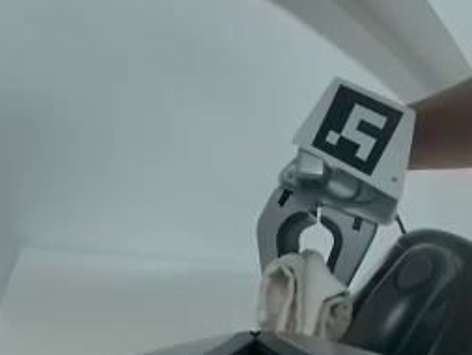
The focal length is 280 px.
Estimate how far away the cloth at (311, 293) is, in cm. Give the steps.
True size ≈ 6.8 cm
Edge pixels: (259, 286), (352, 299)
Size in the image = sqrt((352 - 259)^2 + (299 - 286)^2) = 94 px
Depth = focal length * true size / size in the image = 280 * 6.8 / 94 = 20.3 cm
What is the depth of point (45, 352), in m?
0.22
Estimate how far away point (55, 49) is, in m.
0.32
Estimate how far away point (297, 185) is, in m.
0.24
